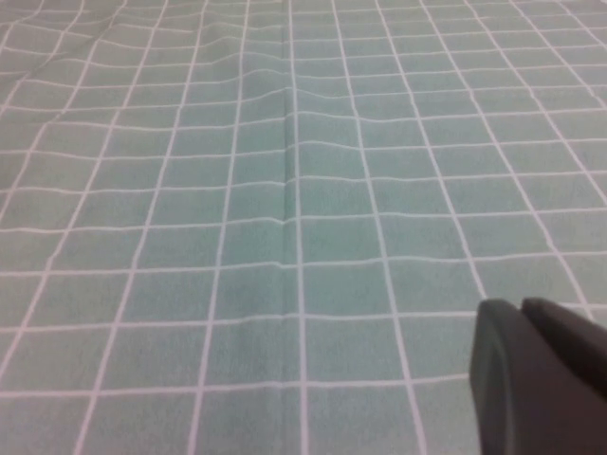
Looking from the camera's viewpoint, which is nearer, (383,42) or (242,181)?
(242,181)

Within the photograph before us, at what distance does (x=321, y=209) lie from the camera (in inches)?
14.26

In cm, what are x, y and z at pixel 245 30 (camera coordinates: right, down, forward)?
(-5.3, -21.2, 59.8)

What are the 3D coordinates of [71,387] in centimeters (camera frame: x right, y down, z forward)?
(-10.3, 7.1, 26.6)

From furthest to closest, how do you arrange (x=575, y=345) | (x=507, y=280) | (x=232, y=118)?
1. (x=232, y=118)
2. (x=507, y=280)
3. (x=575, y=345)

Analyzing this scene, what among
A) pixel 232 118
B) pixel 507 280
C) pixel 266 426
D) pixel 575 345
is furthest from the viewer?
pixel 232 118

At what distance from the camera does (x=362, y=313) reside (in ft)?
0.965

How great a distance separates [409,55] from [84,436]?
0.432 meters

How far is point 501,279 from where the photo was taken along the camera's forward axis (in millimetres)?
310

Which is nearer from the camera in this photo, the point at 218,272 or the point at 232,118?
the point at 218,272

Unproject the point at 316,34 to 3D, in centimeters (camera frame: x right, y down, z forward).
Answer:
(2.1, -20.3, 58.6)

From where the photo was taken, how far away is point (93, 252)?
13.34 inches

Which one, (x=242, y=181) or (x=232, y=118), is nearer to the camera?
(x=242, y=181)

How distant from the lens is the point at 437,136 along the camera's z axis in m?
0.425

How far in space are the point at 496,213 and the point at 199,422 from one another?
21.6cm

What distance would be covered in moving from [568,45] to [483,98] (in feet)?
0.471

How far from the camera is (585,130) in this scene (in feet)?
1.394

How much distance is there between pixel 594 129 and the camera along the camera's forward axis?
42.6cm

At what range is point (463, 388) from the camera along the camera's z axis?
0.848ft

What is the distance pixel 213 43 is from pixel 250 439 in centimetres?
43.9

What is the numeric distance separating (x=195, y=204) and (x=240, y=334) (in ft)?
0.382

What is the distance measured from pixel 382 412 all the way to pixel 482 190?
0.597ft

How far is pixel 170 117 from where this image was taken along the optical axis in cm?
46.3
